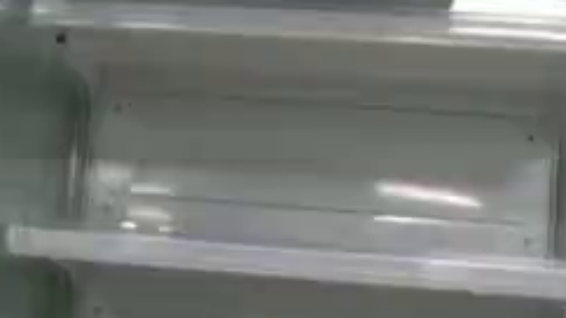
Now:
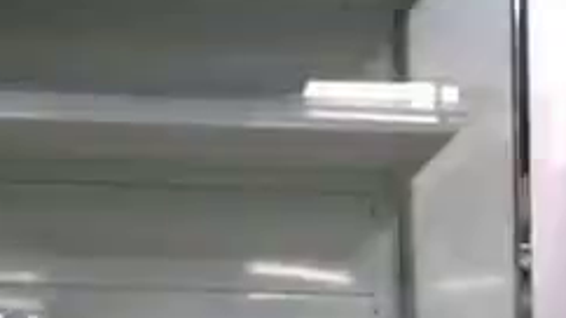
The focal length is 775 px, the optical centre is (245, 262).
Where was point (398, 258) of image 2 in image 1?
[556, 187]
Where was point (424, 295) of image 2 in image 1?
out of view
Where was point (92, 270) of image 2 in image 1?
[239, 185]
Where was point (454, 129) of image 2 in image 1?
out of view
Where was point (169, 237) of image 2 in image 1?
[317, 156]
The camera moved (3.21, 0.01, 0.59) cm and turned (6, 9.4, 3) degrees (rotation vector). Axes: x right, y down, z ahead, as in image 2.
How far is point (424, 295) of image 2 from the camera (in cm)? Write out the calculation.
Same point in image 1: out of view, so can't triangulate
Depth ≈ 146.6 cm
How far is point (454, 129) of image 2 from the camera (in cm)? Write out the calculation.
Same point in image 1: out of view, so can't triangulate
Depth ≈ 115.3 cm
